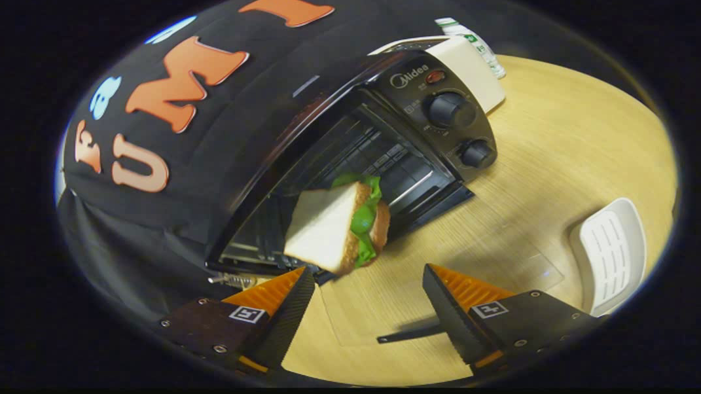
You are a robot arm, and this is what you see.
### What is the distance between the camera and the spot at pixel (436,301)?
11 centimeters

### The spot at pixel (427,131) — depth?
14 centimeters

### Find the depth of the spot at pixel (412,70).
11 centimeters

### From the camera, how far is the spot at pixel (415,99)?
12 centimeters

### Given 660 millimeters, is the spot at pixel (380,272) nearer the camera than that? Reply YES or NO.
YES

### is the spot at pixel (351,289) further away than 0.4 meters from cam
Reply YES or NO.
NO

